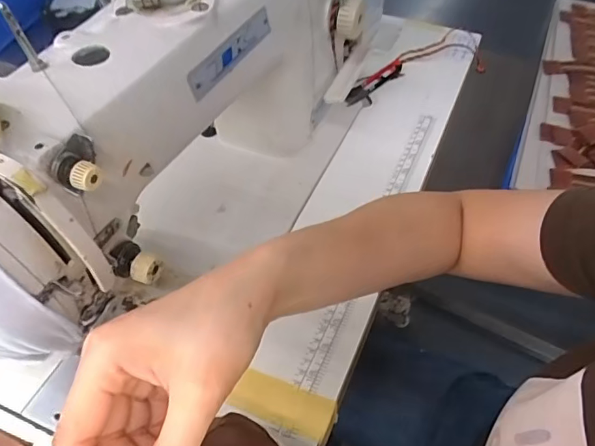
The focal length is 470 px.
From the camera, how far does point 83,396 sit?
8.00 inches

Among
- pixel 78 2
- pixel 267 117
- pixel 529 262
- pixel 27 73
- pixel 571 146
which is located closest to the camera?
pixel 27 73

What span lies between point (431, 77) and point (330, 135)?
7.54 inches

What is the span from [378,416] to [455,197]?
11.96 inches

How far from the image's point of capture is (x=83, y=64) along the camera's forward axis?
11.48 inches

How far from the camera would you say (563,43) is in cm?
78.4

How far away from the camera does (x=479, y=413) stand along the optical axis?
1.698 feet

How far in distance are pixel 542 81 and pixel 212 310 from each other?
0.728 metres

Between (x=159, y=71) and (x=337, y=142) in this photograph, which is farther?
(x=337, y=142)

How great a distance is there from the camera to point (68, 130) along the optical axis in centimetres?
25.9

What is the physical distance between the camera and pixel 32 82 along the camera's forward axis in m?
0.283

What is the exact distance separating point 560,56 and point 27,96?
798mm

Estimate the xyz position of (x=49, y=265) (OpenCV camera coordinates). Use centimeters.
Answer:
(-13.4, 2.3, 27.0)

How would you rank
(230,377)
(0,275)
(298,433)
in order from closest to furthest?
(230,377), (0,275), (298,433)

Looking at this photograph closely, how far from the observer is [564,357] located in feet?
0.930

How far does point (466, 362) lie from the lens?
58.6cm

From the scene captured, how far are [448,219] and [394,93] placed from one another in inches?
11.56

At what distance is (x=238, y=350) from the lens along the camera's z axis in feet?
0.712

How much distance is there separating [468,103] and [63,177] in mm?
765

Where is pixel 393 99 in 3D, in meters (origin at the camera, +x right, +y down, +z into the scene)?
(0.126, -0.159, 0.596)

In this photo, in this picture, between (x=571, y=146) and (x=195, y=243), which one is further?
(x=571, y=146)

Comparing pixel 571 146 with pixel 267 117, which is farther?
pixel 571 146

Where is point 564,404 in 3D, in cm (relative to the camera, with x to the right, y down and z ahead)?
(14.7, 10.0, 24.8)
